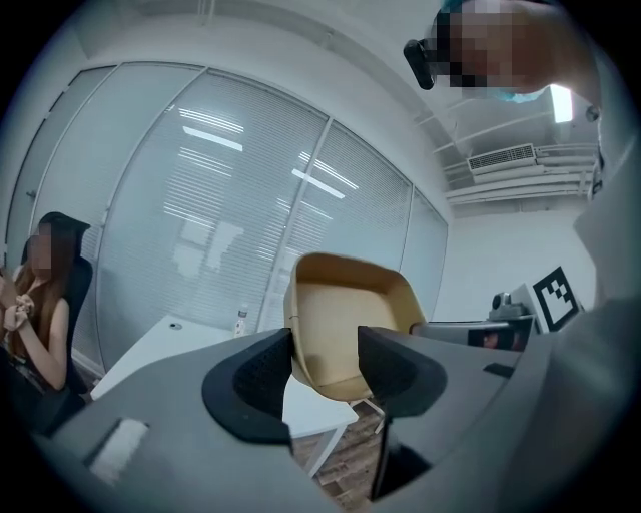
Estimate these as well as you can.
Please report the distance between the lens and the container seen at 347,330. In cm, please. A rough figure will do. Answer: approx. 13 centimetres
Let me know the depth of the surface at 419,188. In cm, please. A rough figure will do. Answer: approx. 142 centimetres
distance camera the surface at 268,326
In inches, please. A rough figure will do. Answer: approx. 33 inches
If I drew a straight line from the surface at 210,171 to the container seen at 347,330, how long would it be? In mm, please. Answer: approx. 960 millimetres
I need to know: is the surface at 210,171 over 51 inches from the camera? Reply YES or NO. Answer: NO
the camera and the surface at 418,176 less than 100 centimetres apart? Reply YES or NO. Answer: NO
